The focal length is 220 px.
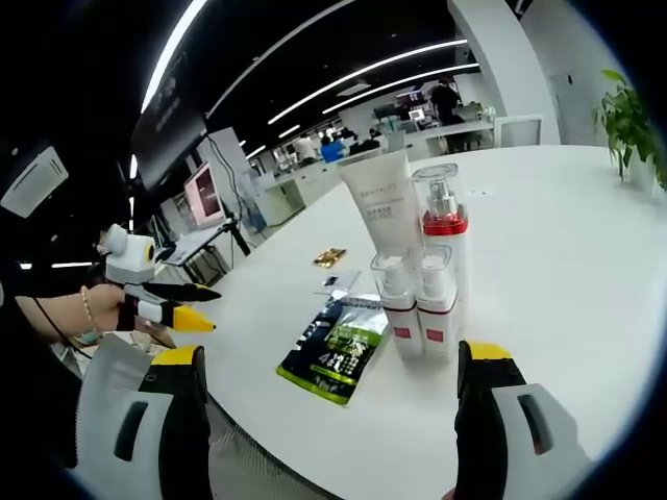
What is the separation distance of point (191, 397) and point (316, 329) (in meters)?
0.247

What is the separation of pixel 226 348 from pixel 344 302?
0.226m

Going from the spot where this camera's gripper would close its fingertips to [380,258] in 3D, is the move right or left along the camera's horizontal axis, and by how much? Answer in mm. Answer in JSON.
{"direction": "right", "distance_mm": 27}

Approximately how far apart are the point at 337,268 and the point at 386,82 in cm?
514.5

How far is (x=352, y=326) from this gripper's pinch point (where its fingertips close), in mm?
152

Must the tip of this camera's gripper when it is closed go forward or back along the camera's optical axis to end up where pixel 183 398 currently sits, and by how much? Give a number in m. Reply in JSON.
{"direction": "back", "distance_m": 0.074}

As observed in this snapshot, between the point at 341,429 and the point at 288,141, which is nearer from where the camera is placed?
the point at 341,429

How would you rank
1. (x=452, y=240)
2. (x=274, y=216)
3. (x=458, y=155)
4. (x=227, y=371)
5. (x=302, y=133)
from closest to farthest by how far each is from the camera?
(x=452, y=240), (x=227, y=371), (x=458, y=155), (x=274, y=216), (x=302, y=133)

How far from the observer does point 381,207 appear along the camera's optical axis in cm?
18.2

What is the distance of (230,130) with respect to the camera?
3793 mm

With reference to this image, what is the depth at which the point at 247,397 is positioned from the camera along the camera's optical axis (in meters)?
0.226

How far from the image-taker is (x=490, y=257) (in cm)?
26.4

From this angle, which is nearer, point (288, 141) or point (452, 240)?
point (452, 240)

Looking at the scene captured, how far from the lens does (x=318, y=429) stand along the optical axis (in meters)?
0.165

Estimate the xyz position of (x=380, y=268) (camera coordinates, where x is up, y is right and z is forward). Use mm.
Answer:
(-12, 36, 156)

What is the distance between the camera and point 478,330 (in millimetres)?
186

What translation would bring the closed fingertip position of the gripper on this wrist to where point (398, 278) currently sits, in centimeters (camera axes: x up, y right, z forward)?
(3.5, 3.8, 2.6)

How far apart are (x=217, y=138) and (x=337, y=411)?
4796mm

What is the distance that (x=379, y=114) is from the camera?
4256mm

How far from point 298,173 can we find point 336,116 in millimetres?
2908

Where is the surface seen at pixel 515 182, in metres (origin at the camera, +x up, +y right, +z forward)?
(0.180, 0.486, 0.409)

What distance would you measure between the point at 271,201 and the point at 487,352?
3848 millimetres

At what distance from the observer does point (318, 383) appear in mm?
215

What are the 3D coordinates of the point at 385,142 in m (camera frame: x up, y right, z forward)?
(1.333, 0.666, 2.414)

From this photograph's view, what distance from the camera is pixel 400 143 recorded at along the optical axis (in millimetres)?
1869

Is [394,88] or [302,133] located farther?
[302,133]

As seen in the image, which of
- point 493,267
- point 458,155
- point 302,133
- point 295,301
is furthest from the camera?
point 302,133
